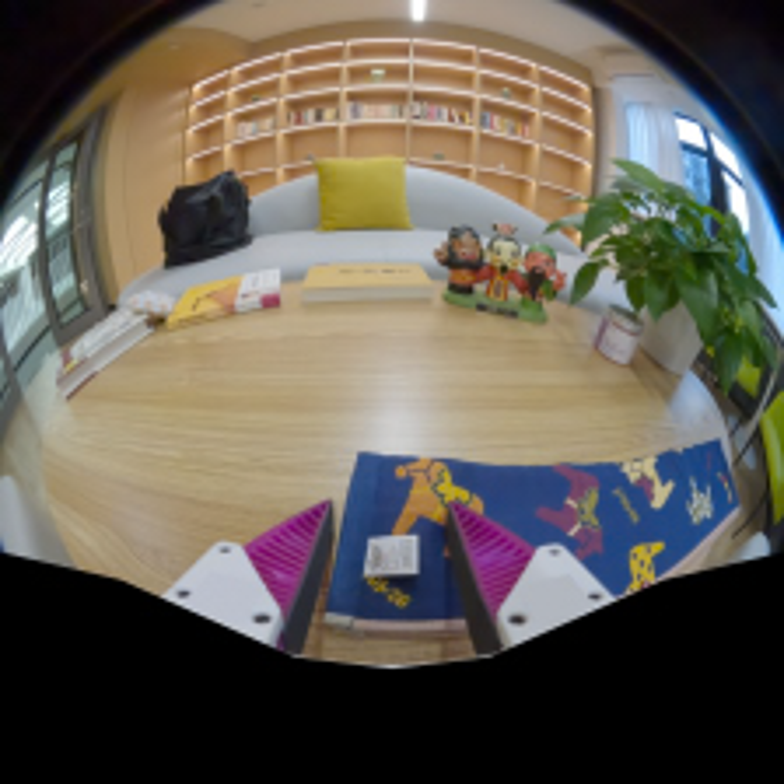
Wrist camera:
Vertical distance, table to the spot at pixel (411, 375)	0 cm
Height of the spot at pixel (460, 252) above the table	8 cm
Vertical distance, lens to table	19 cm
